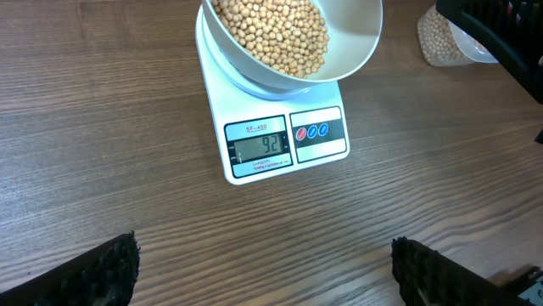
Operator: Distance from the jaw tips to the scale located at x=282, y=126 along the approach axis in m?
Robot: Roughly 0.21 metres
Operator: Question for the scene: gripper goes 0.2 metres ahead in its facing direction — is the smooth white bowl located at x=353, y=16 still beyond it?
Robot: Yes
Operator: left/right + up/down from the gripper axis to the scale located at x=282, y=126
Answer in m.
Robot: Right: 0.01 metres, then down: 0.03 metres
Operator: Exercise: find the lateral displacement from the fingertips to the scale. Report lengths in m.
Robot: Right: 0.01 metres
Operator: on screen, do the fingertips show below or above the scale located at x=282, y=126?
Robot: Below
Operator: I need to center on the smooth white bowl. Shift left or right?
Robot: Right
